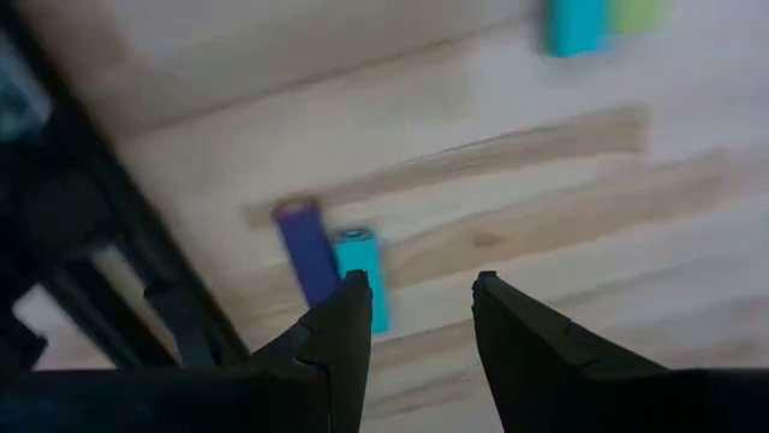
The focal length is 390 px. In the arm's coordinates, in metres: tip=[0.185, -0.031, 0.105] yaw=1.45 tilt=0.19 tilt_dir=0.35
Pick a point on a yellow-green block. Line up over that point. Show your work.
Yellow-green block: at (631, 17)
Spot straight below the gripper: (388, 147)
Gap right in the picture ≈ 0.110 m
Gap up in the picture ≈ 0.065 m
Picture right, in the arm's axes = (cos(yaw), sin(yaw)) = (cos(1.45), sin(1.45)) = (0.121, 0.993)
Picture up, in the arm's axes = (-sin(yaw), cos(yaw)) = (-0.993, 0.121)
Move = gap right × picture right + gap up × picture up = 0.110 × (0.121, 0.993) + 0.065 × (-0.993, 0.121) = (-0.051, 0.117) m
New position = tip + move = (0.185, -0.031) + (-0.051, 0.117) = (0.134, 0.086) m
Length of the move = √((-0.051)² + 0.117²) = 0.128 m
Already lined up (within 0.02 m)? 0.128 ≥ 0.02, so no
